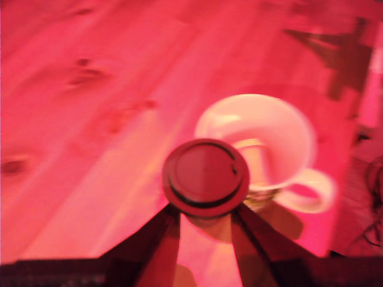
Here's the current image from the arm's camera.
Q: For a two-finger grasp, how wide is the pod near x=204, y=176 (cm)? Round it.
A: roughly 3 centimeters
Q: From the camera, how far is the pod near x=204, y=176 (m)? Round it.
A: 0.10 meters from the camera.
